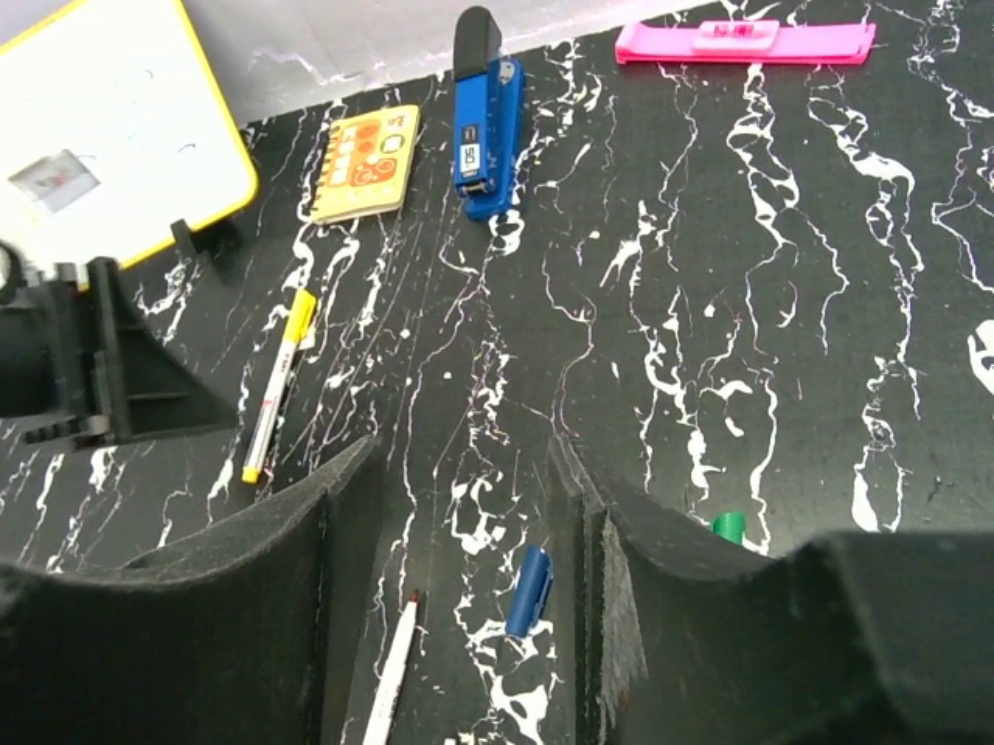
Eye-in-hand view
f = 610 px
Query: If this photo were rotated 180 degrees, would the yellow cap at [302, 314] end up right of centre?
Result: yes
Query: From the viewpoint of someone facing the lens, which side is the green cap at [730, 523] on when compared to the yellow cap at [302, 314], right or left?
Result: left
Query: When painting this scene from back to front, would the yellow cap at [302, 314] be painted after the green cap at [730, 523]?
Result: no
